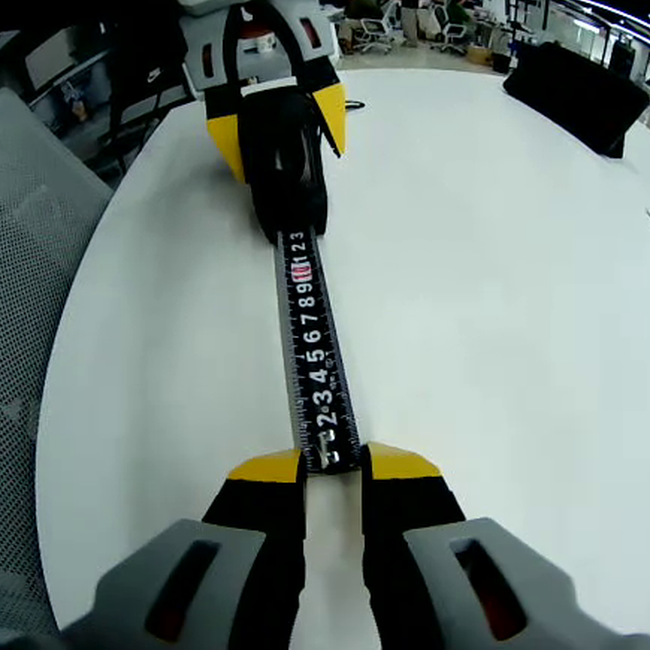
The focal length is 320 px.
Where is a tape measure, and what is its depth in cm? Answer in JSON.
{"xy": [323, 419], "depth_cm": 12.1}
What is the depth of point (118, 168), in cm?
108.5
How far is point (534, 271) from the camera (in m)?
0.171
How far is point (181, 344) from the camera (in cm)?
16.3
